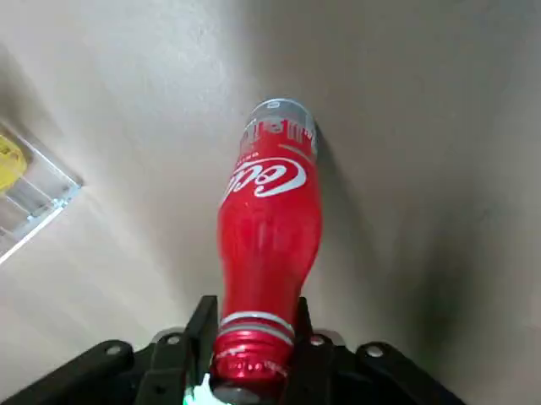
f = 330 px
What is the depth value of point [22, 99]?
1: 73 centimetres
2: 25 centimetres
3: 43 centimetres
4: 125 centimetres
2
Estimate how far from the lens the red cola bottle seen at [269, 253] is.
1: 5 centimetres
2: 13 centimetres
3: 3 centimetres
4: 8 centimetres
2
Tell me if point [152, 63] is farther away than point [176, 385].
1: No
2: Yes
2
Is point [407, 352] in excess of 90 centimetres from the lens?
1: Yes
2: No
2
Of the two, point [59, 233] and point [235, 48], which is closest to the camera?
1: point [59, 233]
2: point [235, 48]
2
